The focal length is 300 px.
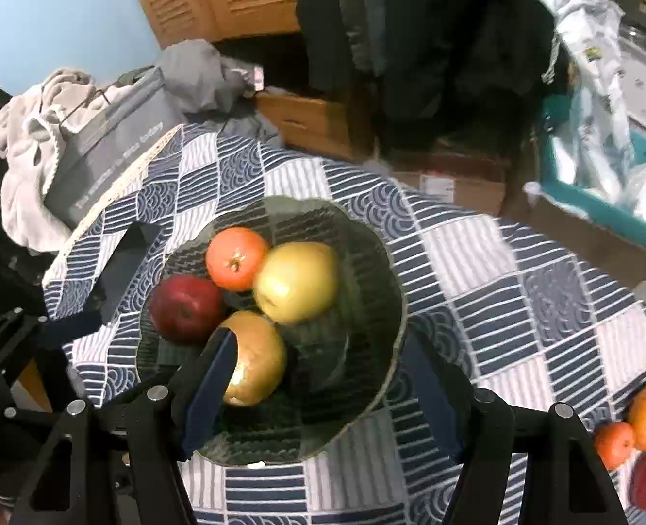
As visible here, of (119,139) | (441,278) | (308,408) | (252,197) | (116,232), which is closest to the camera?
(308,408)

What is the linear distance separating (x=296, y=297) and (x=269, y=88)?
0.822 m

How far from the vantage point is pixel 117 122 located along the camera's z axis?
0.399m

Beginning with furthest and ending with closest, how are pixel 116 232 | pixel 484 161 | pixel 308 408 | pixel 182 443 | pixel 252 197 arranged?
pixel 484 161 > pixel 116 232 > pixel 252 197 > pixel 308 408 > pixel 182 443

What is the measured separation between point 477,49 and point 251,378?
1.873 feet

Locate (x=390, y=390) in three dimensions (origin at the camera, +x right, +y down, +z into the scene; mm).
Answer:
(51, 96, 207)

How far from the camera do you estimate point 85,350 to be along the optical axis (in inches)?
10.71

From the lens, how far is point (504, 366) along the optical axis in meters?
0.194

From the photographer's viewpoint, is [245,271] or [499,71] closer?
[245,271]

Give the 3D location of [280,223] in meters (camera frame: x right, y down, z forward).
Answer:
(-0.045, -0.041, 0.313)

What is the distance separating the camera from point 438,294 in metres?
0.239

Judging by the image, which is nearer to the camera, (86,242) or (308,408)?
(308,408)

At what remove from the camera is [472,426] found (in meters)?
0.064

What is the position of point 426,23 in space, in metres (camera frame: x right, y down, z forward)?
(0.150, -0.341, 0.308)

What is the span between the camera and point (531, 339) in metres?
0.202

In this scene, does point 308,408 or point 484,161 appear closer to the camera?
point 308,408

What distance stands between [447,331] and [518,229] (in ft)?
0.414

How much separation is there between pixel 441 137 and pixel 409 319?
0.635 metres

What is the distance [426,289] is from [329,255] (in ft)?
0.291

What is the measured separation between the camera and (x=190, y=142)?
43.8cm

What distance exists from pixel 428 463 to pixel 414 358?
5.26 inches

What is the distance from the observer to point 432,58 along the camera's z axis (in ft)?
1.195

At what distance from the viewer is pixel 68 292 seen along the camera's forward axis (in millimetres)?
334
